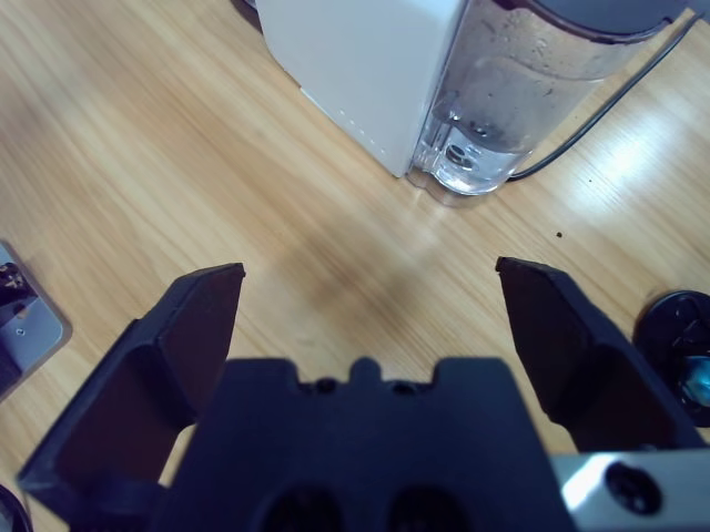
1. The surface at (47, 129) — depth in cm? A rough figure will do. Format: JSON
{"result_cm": 28}
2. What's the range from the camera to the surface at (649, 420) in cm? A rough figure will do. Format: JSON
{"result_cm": 6}
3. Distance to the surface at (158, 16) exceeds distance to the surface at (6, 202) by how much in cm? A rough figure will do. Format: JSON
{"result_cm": 5}
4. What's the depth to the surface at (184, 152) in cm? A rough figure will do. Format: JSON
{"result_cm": 28}
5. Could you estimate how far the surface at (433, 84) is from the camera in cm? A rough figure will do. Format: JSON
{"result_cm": 18}
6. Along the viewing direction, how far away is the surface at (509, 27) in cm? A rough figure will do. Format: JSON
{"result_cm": 13}
